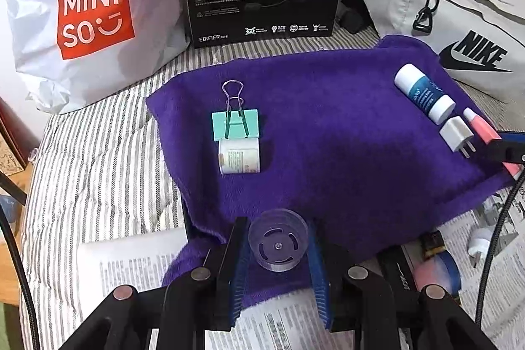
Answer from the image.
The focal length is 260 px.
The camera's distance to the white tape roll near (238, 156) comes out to 0.195 meters.
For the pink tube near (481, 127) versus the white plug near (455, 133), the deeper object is the white plug.
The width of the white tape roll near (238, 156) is 0.031 meters.
